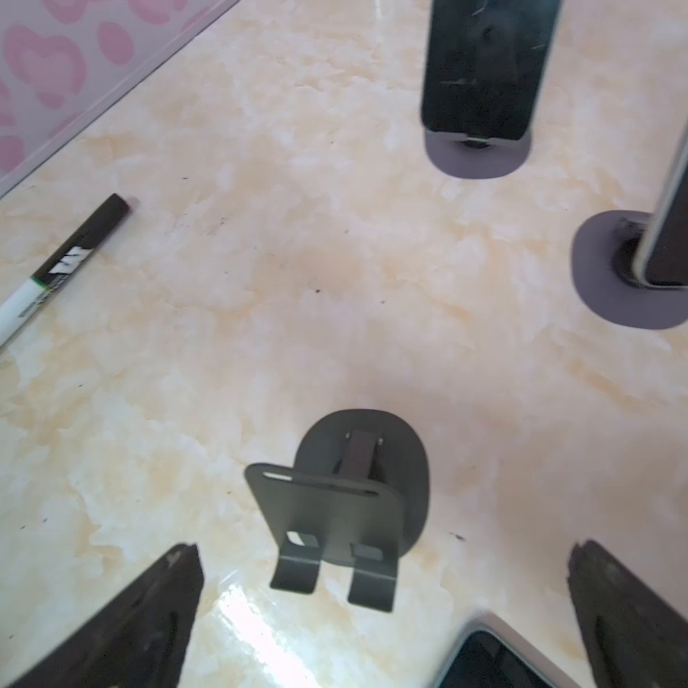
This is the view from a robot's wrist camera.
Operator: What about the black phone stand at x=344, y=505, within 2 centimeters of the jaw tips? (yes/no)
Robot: No.
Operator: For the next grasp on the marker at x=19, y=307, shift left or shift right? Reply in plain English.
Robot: To center on the marker at x=19, y=307, the arm must translate left.
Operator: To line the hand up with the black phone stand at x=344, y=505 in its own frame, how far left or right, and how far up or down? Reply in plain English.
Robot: The sideways and vertical offset from the gripper's axis to the black phone stand at x=344, y=505 is 1.4 centimeters left and 2.3 centimeters down.
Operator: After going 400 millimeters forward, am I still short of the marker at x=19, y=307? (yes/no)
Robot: No.
